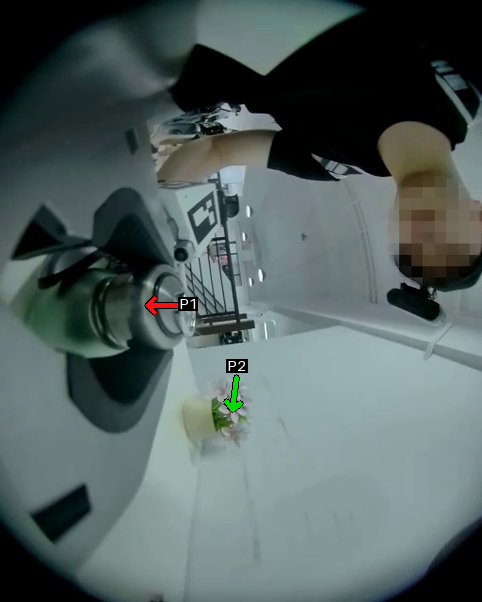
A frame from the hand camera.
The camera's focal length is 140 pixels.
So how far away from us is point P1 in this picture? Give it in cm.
8.1 cm
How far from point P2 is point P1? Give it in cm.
33.2 cm
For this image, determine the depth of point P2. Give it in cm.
29.9 cm
